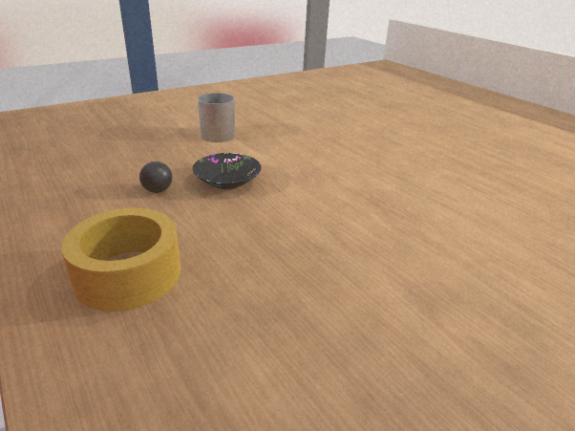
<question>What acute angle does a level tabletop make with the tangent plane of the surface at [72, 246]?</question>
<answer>approx. 0 deg</answer>
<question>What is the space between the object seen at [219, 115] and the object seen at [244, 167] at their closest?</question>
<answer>approx. 9.7 centimetres</answer>
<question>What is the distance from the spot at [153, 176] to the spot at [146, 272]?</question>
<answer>approx. 20.1 centimetres</answer>
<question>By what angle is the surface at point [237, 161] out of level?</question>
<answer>approx. 44 deg</answer>
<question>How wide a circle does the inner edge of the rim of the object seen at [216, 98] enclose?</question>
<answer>approx. 5.8 centimetres</answer>
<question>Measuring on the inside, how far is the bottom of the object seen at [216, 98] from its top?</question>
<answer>approx. 6.5 centimetres</answer>
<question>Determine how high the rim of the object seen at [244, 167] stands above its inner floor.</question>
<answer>approx. 2.2 centimetres</answer>
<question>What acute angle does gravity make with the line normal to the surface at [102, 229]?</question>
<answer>approx. 90 deg</answer>
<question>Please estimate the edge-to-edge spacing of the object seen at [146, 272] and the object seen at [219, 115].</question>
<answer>approx. 29.6 centimetres</answer>
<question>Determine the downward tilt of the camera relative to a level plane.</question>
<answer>approx. 33 deg</answer>
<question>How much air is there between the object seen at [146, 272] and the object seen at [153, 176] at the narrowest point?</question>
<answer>approx. 10.1 centimetres</answer>
